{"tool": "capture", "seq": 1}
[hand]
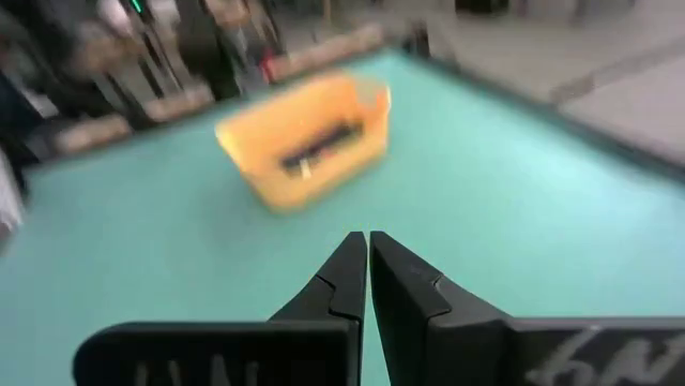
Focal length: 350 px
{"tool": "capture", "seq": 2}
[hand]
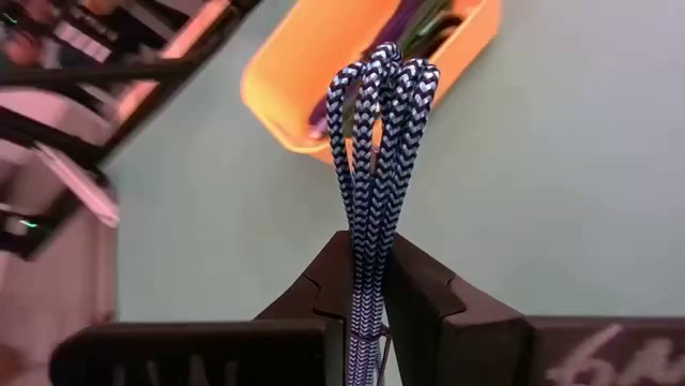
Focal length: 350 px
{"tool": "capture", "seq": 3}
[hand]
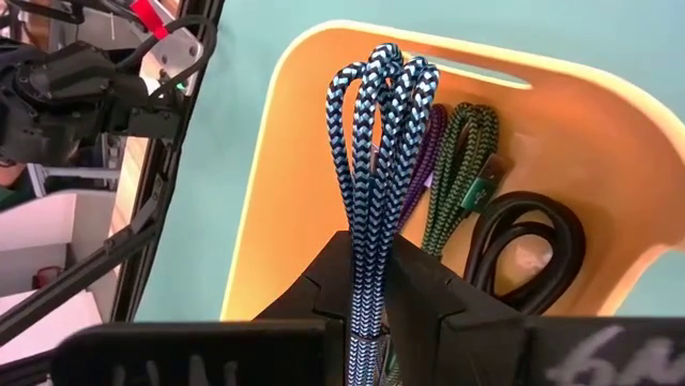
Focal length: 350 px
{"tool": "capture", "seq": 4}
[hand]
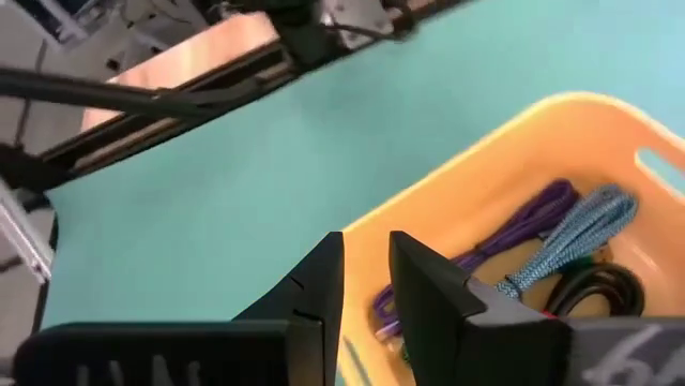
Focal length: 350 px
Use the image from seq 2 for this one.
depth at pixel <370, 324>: 10.0 cm.
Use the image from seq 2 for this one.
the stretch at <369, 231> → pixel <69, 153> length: 60.1 cm.
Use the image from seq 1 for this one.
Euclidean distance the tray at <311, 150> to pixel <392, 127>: 10.7 cm.
